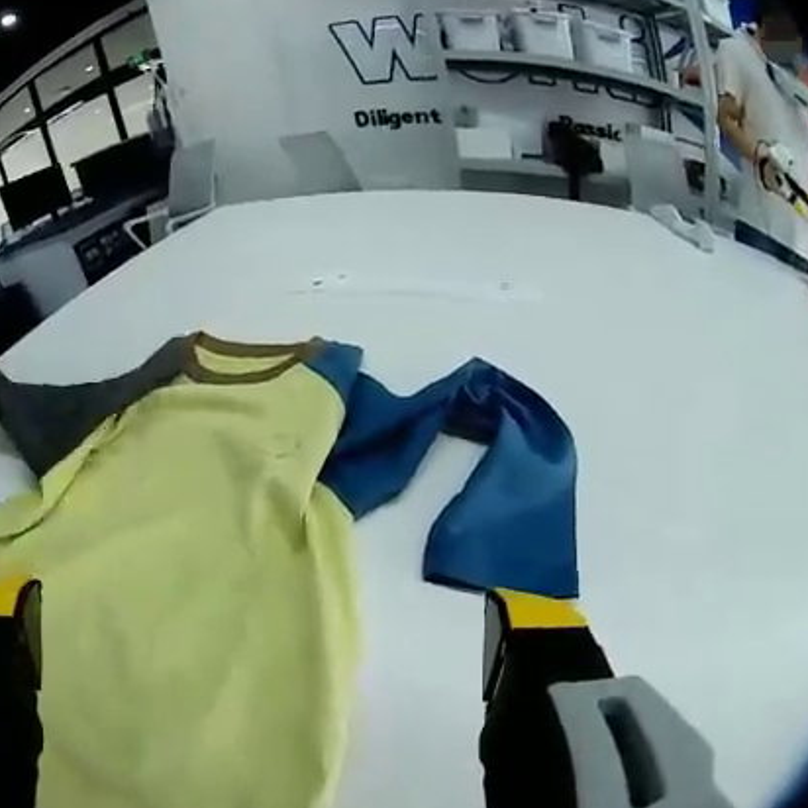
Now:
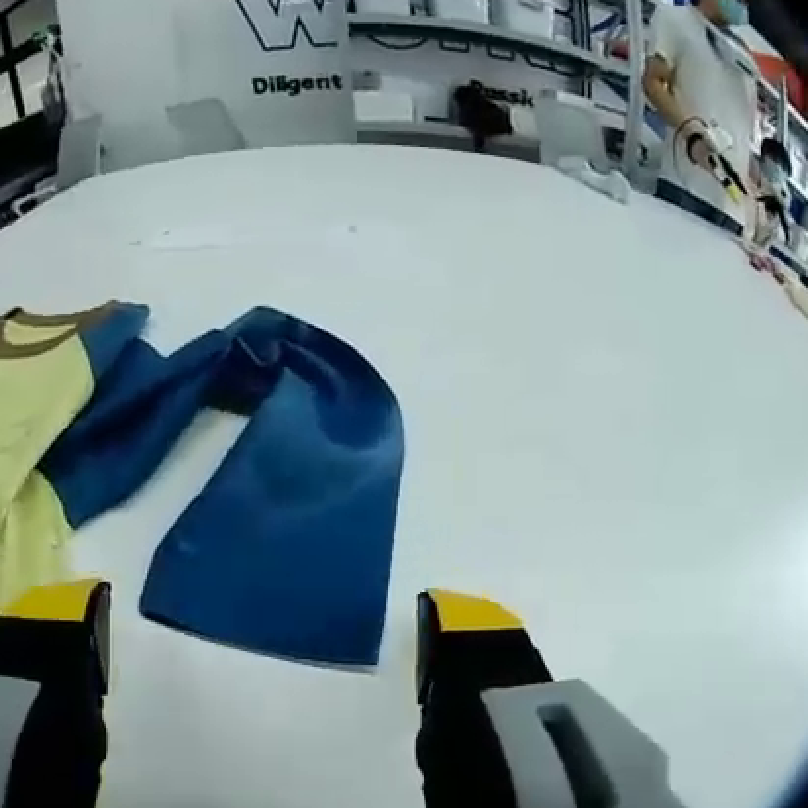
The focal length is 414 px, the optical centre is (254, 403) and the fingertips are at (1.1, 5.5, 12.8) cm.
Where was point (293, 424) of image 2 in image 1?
[518, 447]
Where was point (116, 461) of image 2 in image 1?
[379, 471]
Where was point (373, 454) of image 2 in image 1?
[563, 470]
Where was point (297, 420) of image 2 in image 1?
[519, 445]
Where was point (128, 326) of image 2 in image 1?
[350, 363]
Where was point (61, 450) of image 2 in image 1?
[329, 461]
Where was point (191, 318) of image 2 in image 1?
[396, 360]
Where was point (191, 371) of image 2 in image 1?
[433, 406]
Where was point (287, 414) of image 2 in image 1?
[513, 440]
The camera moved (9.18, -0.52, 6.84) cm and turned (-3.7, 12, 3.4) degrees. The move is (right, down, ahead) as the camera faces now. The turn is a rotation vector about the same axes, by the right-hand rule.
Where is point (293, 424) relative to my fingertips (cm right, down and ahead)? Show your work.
Same point in image 1: (518, 447)
Lens distortion: too large to triangulate
Depth by eye ≈ 16.5 cm
Right of the camera = (x − centre x) × depth ÷ focal length = (293 − 254) × 16.5 ÷ 414 = 1.6 cm
Down from the camera = (y − centre y) × depth ÷ focal length = (424 − 403) × 16.5 ÷ 414 = 0.8 cm
From the fingertips = (right, down, depth) − fingertips = (1.6, 0.8, 16.5) − (1.1, 5.5, 12.8) = (0.5, -4.7, 3.7) cm
Between the fingers? no
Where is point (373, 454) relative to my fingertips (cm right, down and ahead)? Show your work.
Same point in image 1: (563, 470)
Lens distortion: too large to triangulate
Depth by eye ≈ 16.4 cm
Right of the camera ≈ 4.9 cm
Down from the camera ≈ 2.1 cm
From the fingertips = (right, down, depth) − fingertips = (4.9, 2.1, 16.4) − (1.1, 5.5, 12.8) = (3.8, -3.4, 3.6) cm
Between the fingers? no
